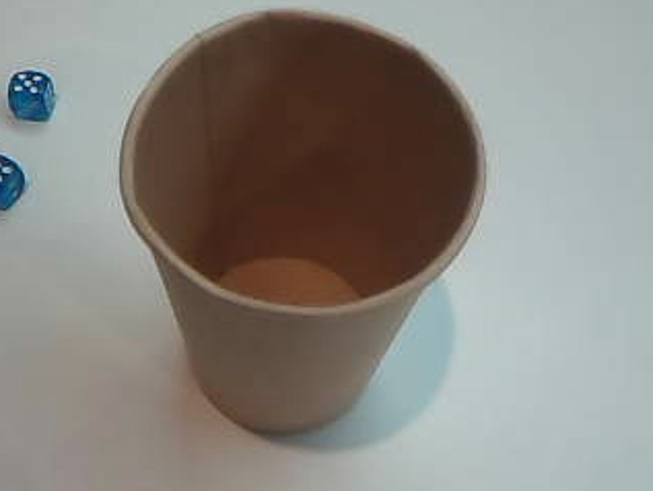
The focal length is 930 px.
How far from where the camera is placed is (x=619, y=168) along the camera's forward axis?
31.7 cm

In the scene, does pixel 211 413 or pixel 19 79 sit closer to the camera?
pixel 211 413

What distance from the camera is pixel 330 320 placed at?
178mm

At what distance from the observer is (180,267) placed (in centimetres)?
17.6

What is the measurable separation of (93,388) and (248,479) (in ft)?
0.165

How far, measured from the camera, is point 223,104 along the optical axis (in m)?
0.221

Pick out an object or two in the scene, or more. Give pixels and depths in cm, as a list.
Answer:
- upright cup [297,246]: 27.8 cm

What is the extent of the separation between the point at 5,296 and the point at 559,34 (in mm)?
216

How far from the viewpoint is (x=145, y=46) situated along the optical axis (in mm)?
327

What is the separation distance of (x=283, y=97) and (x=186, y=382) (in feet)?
0.288

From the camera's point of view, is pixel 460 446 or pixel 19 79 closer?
pixel 460 446

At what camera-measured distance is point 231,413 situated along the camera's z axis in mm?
254

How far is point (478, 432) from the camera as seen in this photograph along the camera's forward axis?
0.264 meters

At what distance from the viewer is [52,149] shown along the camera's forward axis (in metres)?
0.301

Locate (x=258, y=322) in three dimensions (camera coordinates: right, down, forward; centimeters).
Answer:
(-1.3, 1.5, 18.2)

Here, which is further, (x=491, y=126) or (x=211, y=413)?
(x=491, y=126)

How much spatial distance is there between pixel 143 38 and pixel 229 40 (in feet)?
0.426

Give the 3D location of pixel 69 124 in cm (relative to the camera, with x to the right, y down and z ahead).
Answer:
(-8.5, -4.0, 30.6)
